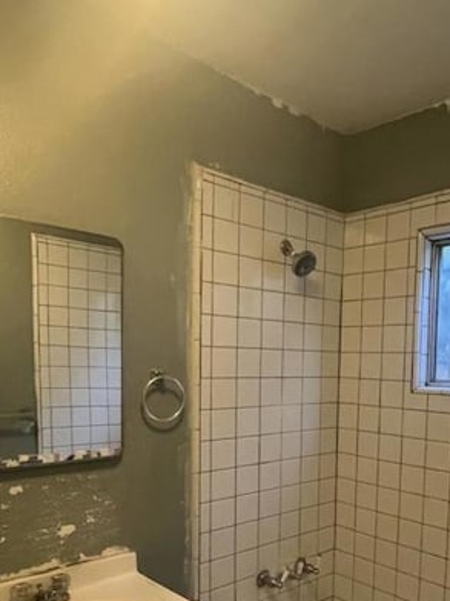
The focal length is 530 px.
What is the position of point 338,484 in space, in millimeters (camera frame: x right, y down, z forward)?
(497, 812, 2157)

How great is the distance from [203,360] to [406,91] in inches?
46.4

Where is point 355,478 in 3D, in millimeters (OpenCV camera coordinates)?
(554, 760, 2086)

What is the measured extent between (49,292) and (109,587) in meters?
0.85

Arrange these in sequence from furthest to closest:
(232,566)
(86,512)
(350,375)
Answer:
(350,375), (232,566), (86,512)

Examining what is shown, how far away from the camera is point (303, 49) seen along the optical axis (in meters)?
1.82

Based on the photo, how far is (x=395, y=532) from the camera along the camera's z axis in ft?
6.21

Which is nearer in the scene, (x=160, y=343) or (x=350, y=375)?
(x=160, y=343)

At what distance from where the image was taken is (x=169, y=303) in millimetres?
1760

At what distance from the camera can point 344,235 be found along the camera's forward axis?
2273 millimetres

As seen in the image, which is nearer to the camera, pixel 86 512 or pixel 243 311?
pixel 86 512

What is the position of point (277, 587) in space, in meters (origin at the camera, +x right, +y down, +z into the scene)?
(0.20, 1.13, 1.90)

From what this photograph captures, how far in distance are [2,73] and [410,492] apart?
181cm

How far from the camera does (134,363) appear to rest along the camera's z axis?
1.67m

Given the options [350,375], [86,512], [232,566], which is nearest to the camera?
[86,512]

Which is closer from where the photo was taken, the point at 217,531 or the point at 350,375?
the point at 217,531

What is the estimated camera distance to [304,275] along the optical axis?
211 centimetres

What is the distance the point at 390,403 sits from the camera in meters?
1.98

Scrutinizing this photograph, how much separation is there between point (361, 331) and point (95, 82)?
1237 millimetres

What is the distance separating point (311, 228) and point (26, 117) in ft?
3.41

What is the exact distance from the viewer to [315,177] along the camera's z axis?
2.21 metres

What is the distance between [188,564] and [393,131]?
1781mm

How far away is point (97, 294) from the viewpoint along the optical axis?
1.63 meters
